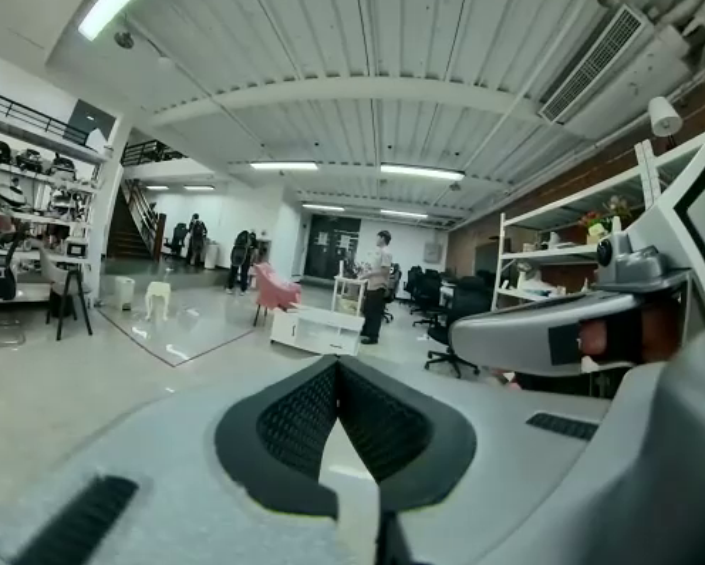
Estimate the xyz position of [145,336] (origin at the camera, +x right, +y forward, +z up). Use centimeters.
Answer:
(-208.4, 164.6, -64.3)

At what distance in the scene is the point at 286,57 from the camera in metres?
1.274

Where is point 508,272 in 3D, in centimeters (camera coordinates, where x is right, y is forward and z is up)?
(207.2, 256.1, 7.5)

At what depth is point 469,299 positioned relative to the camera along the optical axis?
259.9 centimetres

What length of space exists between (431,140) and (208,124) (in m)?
3.416

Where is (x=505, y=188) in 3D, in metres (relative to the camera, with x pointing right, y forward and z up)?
(2.859, 3.293, 1.622)

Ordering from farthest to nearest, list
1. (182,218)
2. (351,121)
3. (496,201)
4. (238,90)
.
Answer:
(182,218), (496,201), (351,121), (238,90)

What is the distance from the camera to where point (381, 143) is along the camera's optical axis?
107.93 inches

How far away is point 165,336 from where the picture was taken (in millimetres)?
1804

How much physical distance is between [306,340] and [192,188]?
217.06 inches

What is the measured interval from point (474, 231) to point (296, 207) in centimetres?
450.0

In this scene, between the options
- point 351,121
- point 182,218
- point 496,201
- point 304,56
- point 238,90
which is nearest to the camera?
point 304,56

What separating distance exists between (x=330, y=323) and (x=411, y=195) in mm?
3982

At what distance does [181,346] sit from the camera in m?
1.751

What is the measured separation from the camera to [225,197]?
4720 millimetres

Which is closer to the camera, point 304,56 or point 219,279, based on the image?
point 304,56

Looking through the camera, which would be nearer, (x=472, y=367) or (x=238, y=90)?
(x=238, y=90)

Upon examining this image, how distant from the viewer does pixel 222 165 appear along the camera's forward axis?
378.0 cm

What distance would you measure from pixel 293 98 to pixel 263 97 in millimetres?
353

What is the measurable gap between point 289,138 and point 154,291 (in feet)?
9.612

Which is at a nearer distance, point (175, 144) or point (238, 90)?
point (238, 90)

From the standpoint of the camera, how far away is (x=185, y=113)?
1803 millimetres

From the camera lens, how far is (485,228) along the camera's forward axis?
13.977 ft
